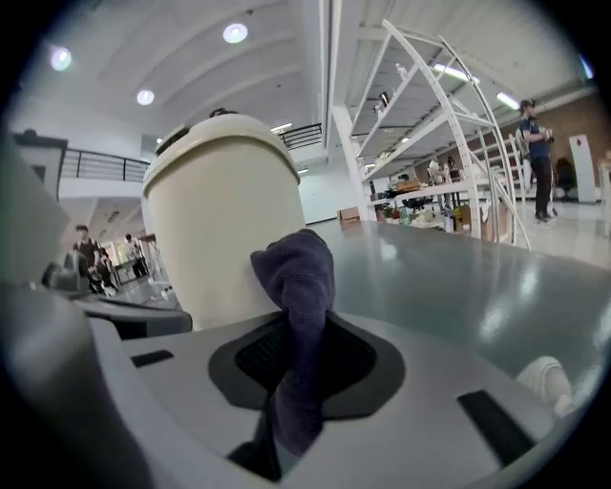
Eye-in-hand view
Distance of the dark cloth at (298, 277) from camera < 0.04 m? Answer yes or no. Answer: no
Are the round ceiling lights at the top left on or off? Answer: On
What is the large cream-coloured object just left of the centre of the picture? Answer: It looks like a plastic bin or bucket.
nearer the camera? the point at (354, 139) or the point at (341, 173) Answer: the point at (354, 139)
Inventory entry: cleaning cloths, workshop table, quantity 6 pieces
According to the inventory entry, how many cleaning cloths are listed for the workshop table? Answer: The entry lists 6 pieces.
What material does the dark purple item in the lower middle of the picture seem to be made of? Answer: Fabric
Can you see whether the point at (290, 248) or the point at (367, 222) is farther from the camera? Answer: the point at (367, 222)
